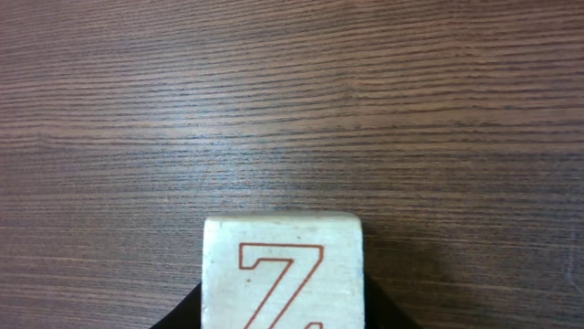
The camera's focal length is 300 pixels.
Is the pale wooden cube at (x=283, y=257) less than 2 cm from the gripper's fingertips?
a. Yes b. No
b
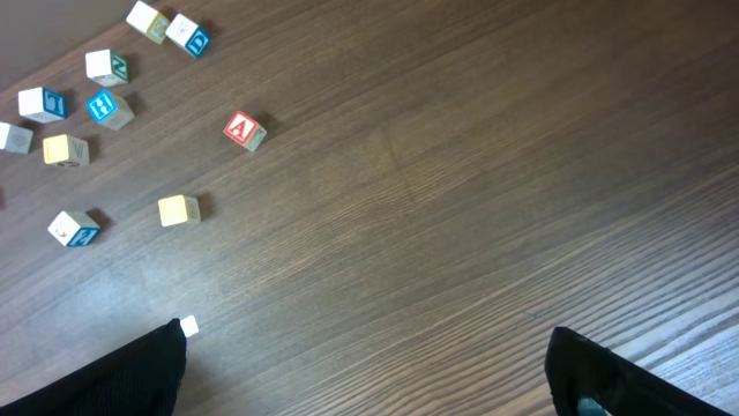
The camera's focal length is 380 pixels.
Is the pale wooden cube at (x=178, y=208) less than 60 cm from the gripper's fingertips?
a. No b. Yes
b
